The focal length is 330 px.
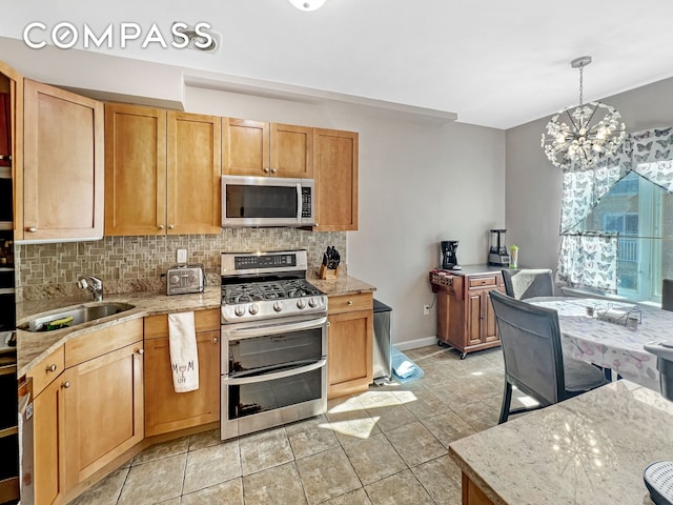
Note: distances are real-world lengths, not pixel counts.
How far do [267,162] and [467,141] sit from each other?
8.95 ft

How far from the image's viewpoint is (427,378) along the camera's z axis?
123 inches

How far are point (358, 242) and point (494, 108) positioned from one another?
214cm

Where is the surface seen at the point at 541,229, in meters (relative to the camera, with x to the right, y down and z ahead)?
(2.49, -0.28, 4.00)

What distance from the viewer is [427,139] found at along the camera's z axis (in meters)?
3.88

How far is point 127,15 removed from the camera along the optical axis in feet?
6.57

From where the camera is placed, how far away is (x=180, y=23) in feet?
6.86

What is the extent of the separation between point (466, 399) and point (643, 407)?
1.88 metres

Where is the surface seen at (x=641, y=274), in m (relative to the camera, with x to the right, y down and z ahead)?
(2.91, 0.21, 3.13)

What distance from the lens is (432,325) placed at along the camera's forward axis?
3979 millimetres

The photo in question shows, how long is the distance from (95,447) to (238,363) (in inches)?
34.1

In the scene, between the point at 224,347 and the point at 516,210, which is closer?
the point at 224,347

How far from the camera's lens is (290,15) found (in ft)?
6.61

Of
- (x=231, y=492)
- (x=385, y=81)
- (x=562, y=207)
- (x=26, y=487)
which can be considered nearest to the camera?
(x=26, y=487)

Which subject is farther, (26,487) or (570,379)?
(570,379)

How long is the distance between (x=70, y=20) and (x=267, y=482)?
305 cm

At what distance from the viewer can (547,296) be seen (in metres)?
3.20

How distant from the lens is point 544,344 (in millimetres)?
1807

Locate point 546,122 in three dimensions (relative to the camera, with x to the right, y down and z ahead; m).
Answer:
(2.49, -1.54, 3.89)

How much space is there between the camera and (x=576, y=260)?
3.59 metres

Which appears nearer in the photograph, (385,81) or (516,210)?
(385,81)

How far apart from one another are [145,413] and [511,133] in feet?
16.1

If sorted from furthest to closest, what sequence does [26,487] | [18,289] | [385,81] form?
1. [385,81]
2. [18,289]
3. [26,487]
